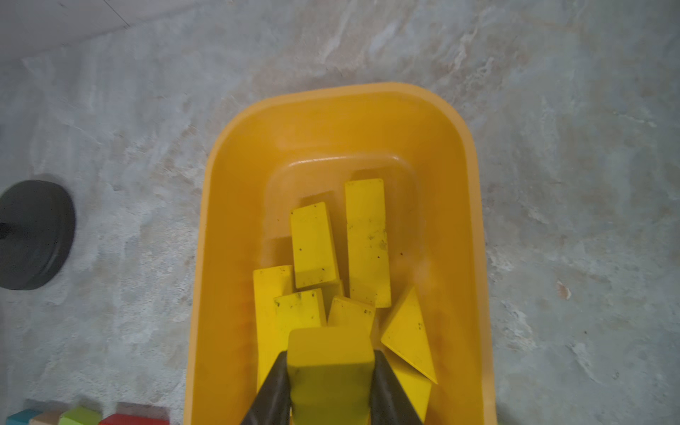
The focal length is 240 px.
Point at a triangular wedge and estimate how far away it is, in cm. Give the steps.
Location: (408, 330)
Edge pixels: (383, 344), (426, 333)
Size in the image = sqrt((426 - 383)^2 + (344 - 333)^2) = 44 px
Real size ≈ 2.8 cm
Distance = focal length * real size / size in the image = 240 * 2.8 / 44 = 15.3 cm
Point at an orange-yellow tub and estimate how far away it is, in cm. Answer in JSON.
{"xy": [228, 183], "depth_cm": 17.4}
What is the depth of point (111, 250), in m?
0.254
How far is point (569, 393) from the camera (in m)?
0.157
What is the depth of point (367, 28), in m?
0.224
